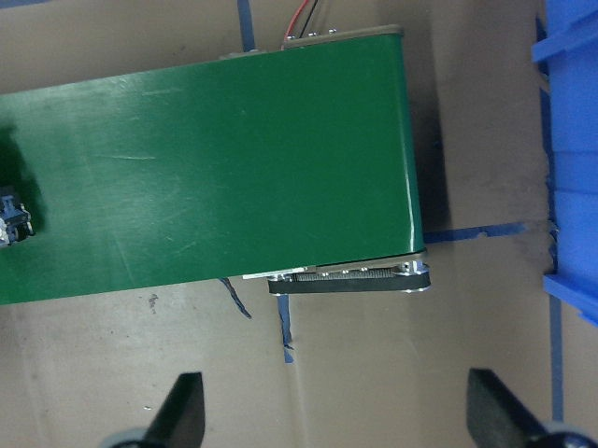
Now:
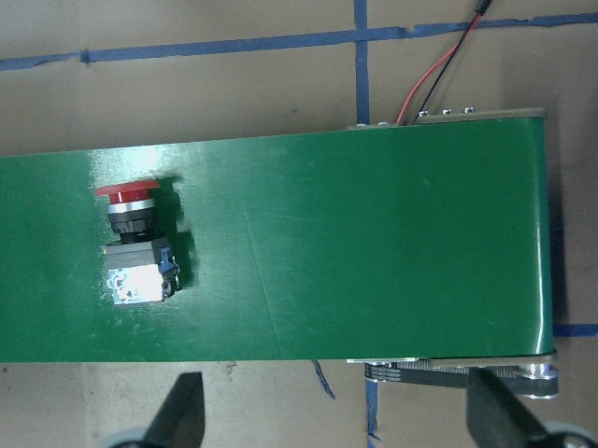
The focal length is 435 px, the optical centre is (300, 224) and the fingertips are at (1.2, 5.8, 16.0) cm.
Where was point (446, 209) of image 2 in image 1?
[316, 129]
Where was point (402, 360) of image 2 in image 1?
[294, 271]
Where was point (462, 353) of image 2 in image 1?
[344, 258]
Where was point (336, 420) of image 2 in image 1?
[255, 337]
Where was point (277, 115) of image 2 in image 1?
[165, 53]
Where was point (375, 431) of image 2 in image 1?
[289, 343]
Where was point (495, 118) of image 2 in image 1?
[354, 37]
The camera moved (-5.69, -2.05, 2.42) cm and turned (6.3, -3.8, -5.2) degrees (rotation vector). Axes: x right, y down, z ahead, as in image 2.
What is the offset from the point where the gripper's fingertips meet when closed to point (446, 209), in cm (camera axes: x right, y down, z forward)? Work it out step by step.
Same point in image 1: (316, 129)
Lens distortion: small
Without the rotation = (316, 129) rotated by (-6.3, 3.8, 5.2) degrees = (351, 181)
Disparity in x = 351 - 446 = -95 px
Pixels from centre = 351 - 300 = 51 px
Depth = (focal length * move right - pixels from centre * move ahead) / disparity = (435 * (-5.69) - 51 * 2.42) / (-95) = (-2475.15 - 123.42) / (-95) = -2598.57 / (-95) = 27.4 cm
Right of the camera = (x - centre x) * depth / focal length = (446 - 300) * 27.4 / 435 = 9.2 cm
Down from the camera = (y - centre y) * depth / focal length = (209 - 224) * 27.4 / 435 = -0.9 cm
From the fingertips = (right, down, depth) - fingertips = (9.2, -0.9, 27.4) - (1.2, 5.8, 16.0) = (8.0, -6.7, 11.4) cm
Between the fingers? no
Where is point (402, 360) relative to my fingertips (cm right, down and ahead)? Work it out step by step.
Same point in image 1: (294, 271)
Lens distortion: small
Without the rotation = (294, 271) rotated by (-6.3, 3.8, 5.2) degrees = (316, 321)
Disparity in x = 316 - 402 = -86 px
Pixels from centre = 316 - 300 = 16 px
Depth = (focal length * move right - pixels from centre * move ahead) / disparity = (435 * (-5.69) - 16 * 2.42) / (-86) = (-2475.15 - 38.72) / (-86) = -2513.87 / (-86) = 29.2 cm
Right of the camera = (x - centre x) * depth / focal length = (402 - 300) * 29.2 / 435 = 6.8 cm
Down from the camera = (y - centre y) * depth / focal length = (360 - 224) * 29.2 / 435 = 9.1 cm
From the fingertips = (right, down, depth) - fingertips = (6.8, 9.1, 29.2) - (1.2, 5.8, 16.0) = (5.6, 3.3, 13.2) cm
Between the fingers? no
